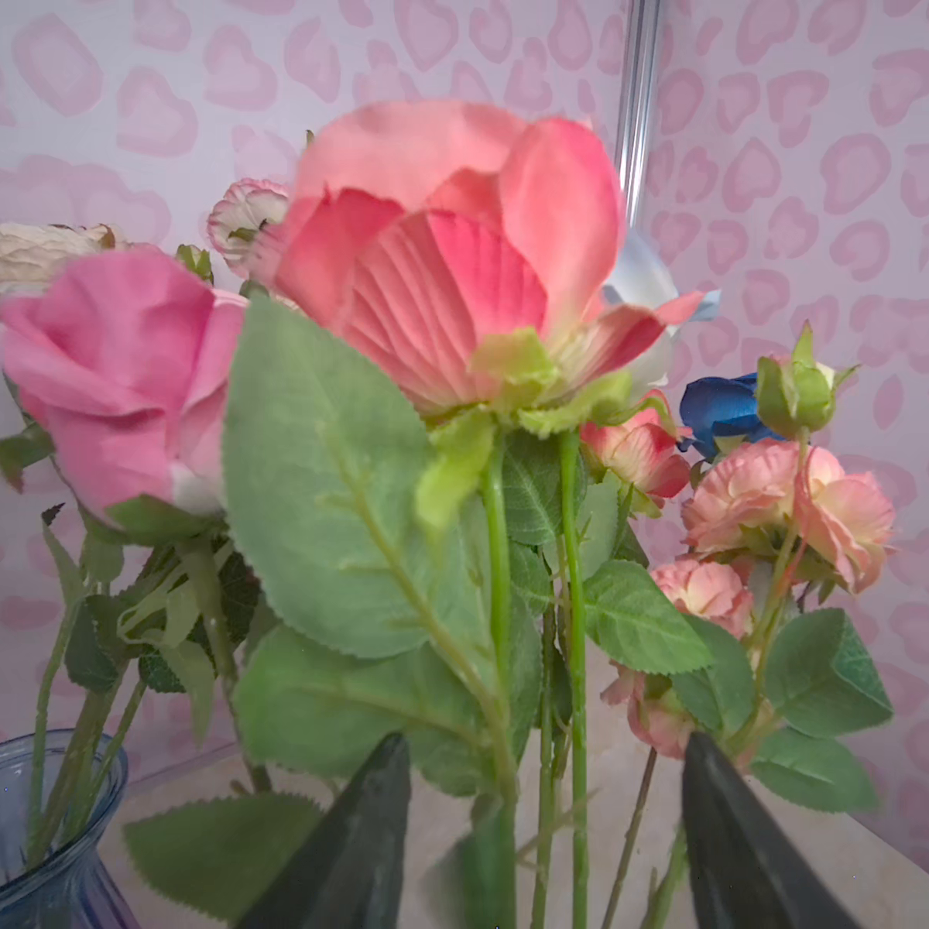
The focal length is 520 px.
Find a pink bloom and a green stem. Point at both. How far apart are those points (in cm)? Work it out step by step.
Pink bloom: pixel (115, 350), depth ≈ 10.4 cm
Green stem: pixel (197, 559), depth ≈ 15.8 cm
Gap across the image ≈ 5.2 cm
Depth gap = 15.8 − 10.4 = 5.4 cm
Straight-line distance = √(gap across the image² + depth gap²) = √(5.2² + 5.4²) = 7.5 cm
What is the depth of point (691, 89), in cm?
67.0
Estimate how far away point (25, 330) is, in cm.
10.2
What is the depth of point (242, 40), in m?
0.46
